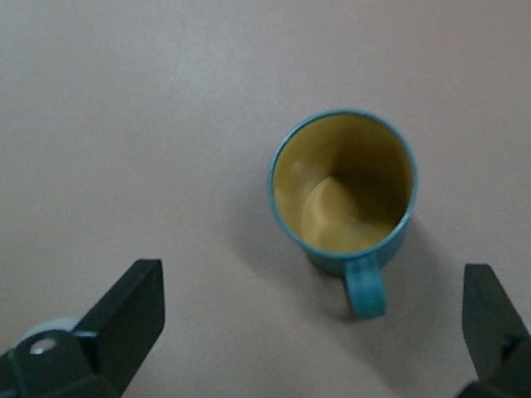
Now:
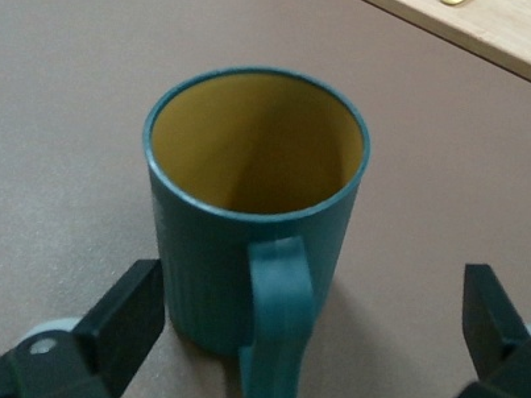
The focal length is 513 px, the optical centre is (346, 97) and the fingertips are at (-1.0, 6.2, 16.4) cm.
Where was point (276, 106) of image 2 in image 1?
[349, 129]
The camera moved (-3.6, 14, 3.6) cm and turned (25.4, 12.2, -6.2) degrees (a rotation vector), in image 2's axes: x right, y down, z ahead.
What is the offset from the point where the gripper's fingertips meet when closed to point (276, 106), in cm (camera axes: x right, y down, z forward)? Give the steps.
In image 1: (349, 129)
Lens distortion: small
Corrected for the turn = (349, 129) rotated by (-25.4, -12.2, 6.2) degrees = (211, 379)
Parallax in y = 379 - 106 = 273 px
Pixels from centre = 379 - 97 = 282 px
Depth = (focal length * move down - pixels from centre * move ahead) / parallax = (513 * 14 - 282 * 3.6) / 273 = (7182 - 1015.2) / 273 = 6166.8 / 273 = 22.6 cm
Right of the camera = (x - centre x) * depth / focal length = (276 - 346) * 22.6 / 513 = -3.1 cm
Down from the camera = (y - centre y) * depth / focal length = (106 - 97) * 22.6 / 513 = 0.4 cm
Offset = (right, down, depth) - fingertips = (-3.1, 0.4, 22.6) - (-1.0, 6.2, 16.4) = (-2.1, -5.8, 6.2) cm
Would the fingertips close on that exact spot? no
